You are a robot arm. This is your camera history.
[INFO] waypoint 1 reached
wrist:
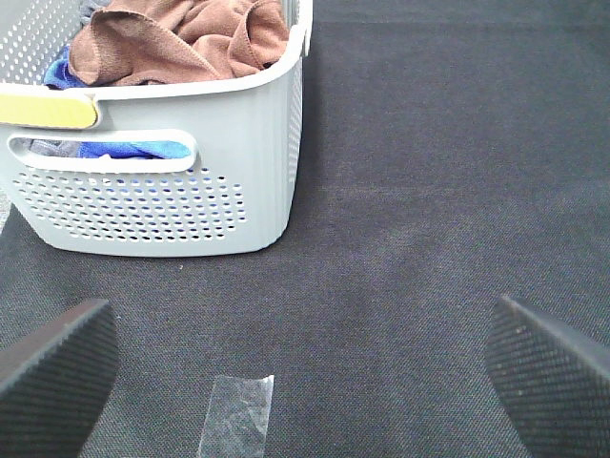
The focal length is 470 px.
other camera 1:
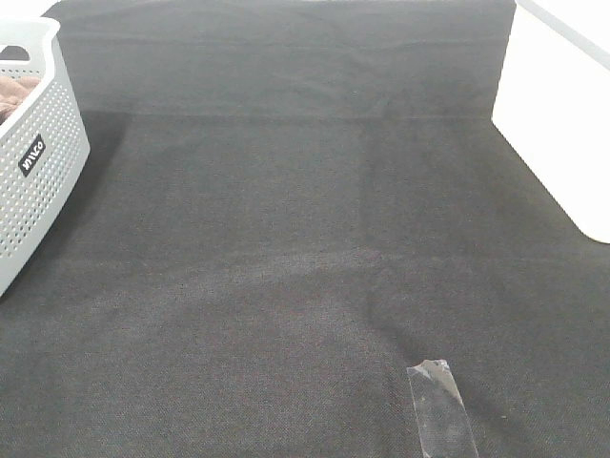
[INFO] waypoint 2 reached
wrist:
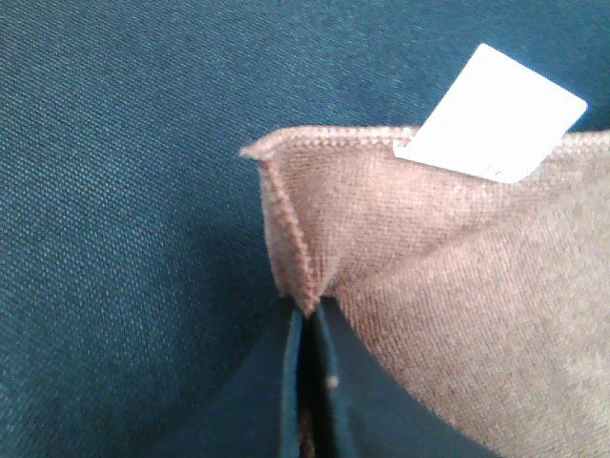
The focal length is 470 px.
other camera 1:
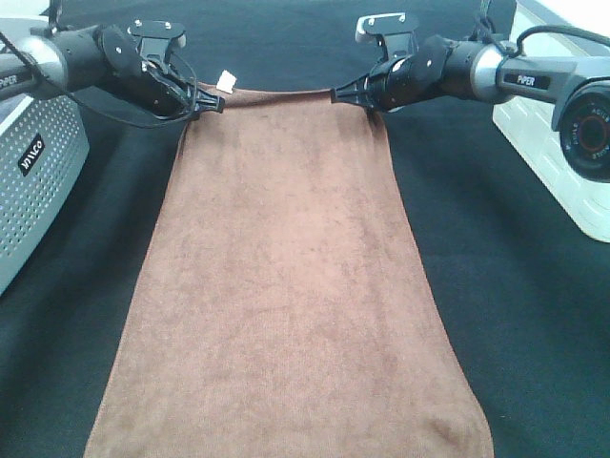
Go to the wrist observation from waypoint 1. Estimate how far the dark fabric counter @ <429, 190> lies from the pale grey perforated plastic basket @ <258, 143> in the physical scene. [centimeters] 22.3
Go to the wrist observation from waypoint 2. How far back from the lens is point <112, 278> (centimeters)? 16.1
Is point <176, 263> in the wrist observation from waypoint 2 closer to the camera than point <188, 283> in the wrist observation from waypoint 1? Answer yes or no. Yes
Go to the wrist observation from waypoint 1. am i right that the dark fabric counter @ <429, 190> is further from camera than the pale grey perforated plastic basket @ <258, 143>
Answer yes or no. Yes
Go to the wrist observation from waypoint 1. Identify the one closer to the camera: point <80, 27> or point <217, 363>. point <217, 363>
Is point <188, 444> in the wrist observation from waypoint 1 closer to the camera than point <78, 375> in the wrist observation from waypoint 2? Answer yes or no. No
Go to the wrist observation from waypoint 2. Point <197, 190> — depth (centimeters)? 17.6
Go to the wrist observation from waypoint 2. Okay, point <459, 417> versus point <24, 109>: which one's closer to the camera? point <459, 417>
